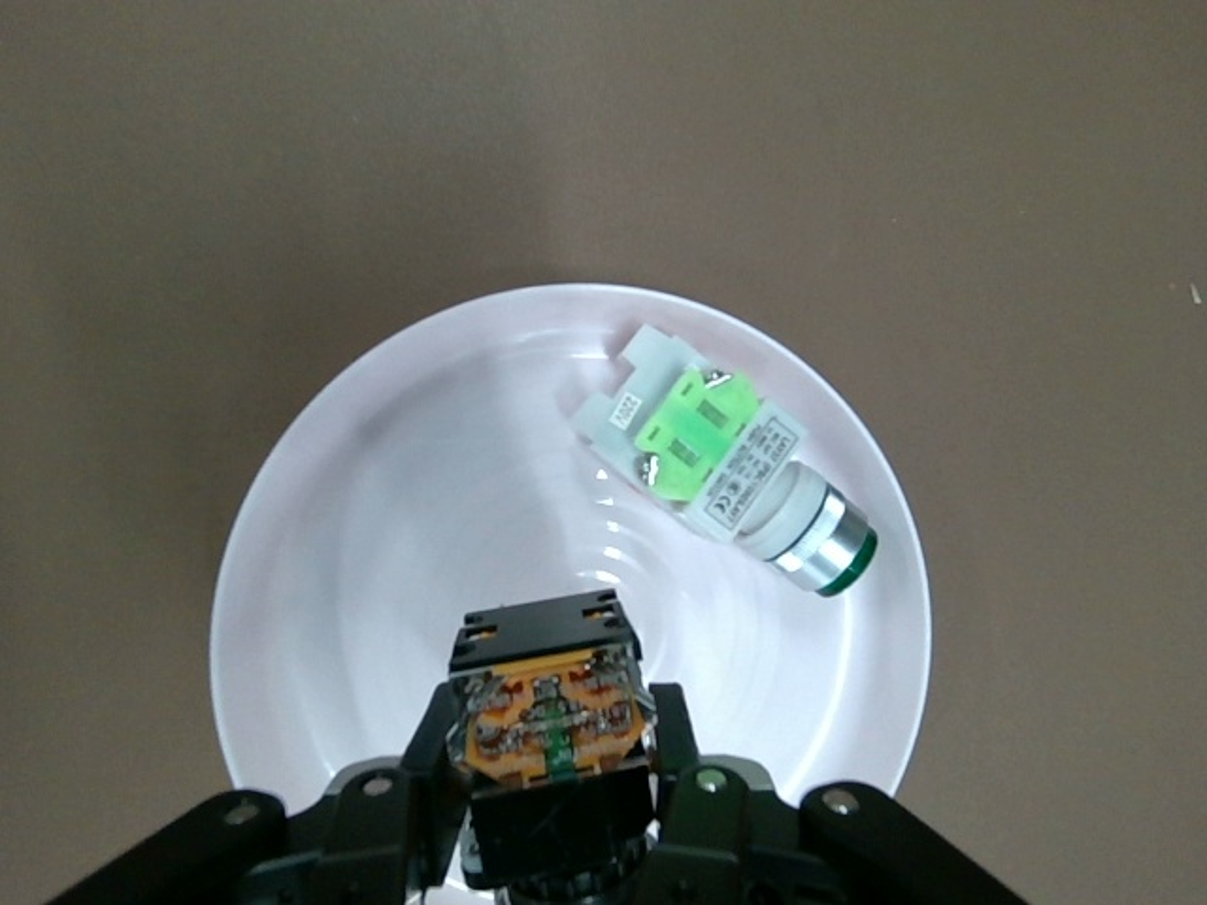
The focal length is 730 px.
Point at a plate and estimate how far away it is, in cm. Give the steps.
Pixel: (434, 491)
Opposite edges: (224, 552), (916, 539)
Apparent span = √((916 − 224)² + (552 − 539)²) = 692 px
True span ≈ 17.6 cm
Distance from the camera = focal length × true span / apparent span = 730 × 17.6 / 692 = 18.6 cm
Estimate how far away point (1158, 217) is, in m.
0.225
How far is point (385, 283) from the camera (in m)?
0.196
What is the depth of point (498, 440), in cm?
19.8
